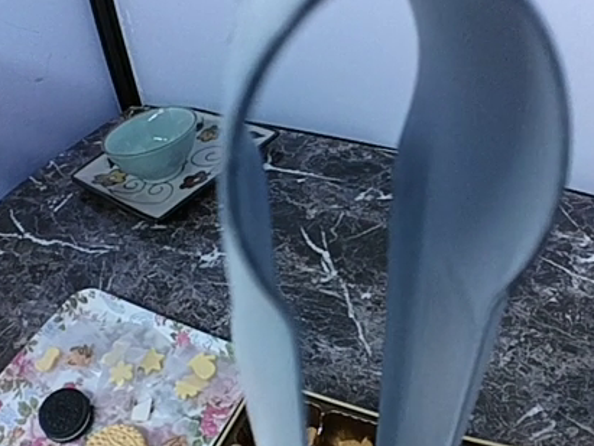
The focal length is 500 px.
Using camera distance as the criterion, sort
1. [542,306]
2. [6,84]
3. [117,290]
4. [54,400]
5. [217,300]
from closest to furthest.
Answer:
[54,400] < [542,306] < [217,300] < [117,290] < [6,84]

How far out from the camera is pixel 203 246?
1.634 feet

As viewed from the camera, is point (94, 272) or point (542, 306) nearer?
point (542, 306)

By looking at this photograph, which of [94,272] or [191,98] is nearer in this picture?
[94,272]

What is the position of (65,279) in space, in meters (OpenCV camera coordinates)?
(-0.247, 0.059, 0.489)

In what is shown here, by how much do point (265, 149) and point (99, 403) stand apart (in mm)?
382

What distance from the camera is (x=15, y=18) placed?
2.083 feet

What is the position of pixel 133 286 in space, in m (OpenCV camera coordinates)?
(-0.160, 0.061, 0.465)

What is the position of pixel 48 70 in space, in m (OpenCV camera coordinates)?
(-0.408, -0.246, 0.714)

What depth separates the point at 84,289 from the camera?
472 millimetres

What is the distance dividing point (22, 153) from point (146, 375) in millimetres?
525

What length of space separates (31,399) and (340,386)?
263 millimetres

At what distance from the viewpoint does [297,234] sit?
493mm

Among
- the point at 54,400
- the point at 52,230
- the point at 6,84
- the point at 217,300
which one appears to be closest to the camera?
the point at 54,400

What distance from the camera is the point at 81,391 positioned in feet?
1.196

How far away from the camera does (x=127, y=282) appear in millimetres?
471

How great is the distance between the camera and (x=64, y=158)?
71.2 cm

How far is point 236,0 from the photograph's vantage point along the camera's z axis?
624 millimetres

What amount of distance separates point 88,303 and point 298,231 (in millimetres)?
219

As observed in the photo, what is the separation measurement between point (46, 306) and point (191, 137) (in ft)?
0.810

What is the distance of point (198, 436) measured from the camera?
12.87 inches

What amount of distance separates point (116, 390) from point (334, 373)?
17.3 cm

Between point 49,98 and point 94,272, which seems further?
point 49,98
